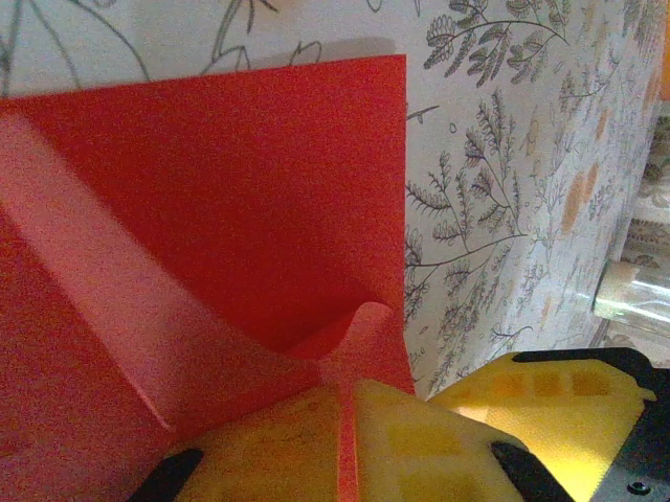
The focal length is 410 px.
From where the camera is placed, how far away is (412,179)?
0.10 metres

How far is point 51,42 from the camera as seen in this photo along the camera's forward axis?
0.04m

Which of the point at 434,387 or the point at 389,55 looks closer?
the point at 389,55

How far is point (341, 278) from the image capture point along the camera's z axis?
0.286 feet

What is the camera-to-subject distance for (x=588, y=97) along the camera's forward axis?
0.21 m

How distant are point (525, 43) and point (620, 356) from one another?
10.5 centimetres

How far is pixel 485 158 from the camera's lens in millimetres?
131

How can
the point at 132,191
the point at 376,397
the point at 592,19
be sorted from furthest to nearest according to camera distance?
the point at 592,19
the point at 376,397
the point at 132,191

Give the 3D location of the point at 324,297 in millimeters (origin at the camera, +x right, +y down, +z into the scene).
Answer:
(-3, 9, 84)

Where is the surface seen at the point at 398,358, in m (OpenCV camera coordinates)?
(0.017, 0.030, 0.113)

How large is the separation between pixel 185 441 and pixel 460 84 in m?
0.10

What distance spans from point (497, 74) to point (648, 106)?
372 mm

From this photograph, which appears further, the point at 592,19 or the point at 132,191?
the point at 592,19

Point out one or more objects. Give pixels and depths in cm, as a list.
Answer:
- red sheet (230,188): 6.2 cm

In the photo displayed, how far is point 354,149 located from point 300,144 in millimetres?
14

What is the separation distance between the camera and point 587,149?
0.24 meters

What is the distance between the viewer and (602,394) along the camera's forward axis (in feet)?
0.38

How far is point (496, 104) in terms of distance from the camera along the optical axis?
12.7cm
